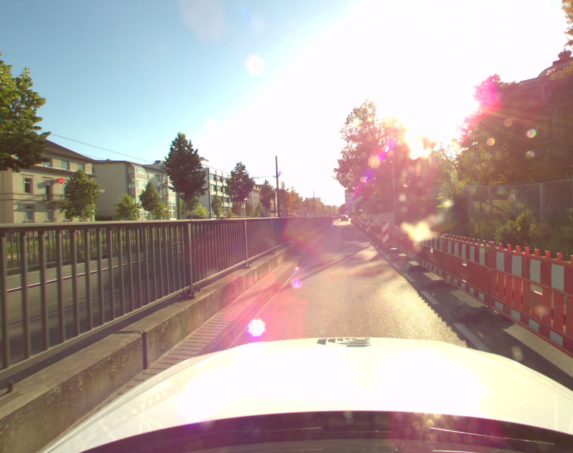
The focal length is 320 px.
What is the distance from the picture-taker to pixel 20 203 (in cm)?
4812

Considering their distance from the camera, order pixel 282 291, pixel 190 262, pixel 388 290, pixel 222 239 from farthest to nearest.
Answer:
pixel 282 291 > pixel 388 290 > pixel 222 239 > pixel 190 262

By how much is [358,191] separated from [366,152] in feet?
26.8

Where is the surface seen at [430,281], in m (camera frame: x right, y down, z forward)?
(3.10, 1.17, 6.57)

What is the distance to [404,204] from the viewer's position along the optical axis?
32.5m

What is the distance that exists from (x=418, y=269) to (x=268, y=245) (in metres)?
4.21

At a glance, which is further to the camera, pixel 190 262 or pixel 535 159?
pixel 535 159

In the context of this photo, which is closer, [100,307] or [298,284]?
[100,307]

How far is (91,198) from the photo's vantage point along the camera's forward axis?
102ft

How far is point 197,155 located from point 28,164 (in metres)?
10.3

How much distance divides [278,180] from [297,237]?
103 ft

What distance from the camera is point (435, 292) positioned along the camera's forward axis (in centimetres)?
613

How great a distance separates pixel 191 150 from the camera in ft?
62.4

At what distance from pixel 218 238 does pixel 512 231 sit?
8.45 meters

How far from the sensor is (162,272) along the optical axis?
397 cm

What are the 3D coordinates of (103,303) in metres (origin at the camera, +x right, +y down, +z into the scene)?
(-1.53, 0.65, 3.10)

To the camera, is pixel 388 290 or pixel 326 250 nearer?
pixel 388 290

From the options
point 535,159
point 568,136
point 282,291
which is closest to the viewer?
point 282,291

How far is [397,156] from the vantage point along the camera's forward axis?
161 ft

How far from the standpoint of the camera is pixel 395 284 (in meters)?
7.00

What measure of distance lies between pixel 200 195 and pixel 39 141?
10.3 metres

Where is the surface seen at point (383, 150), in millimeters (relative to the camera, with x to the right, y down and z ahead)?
(15438, -11881, 49163)

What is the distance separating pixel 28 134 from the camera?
9.15m
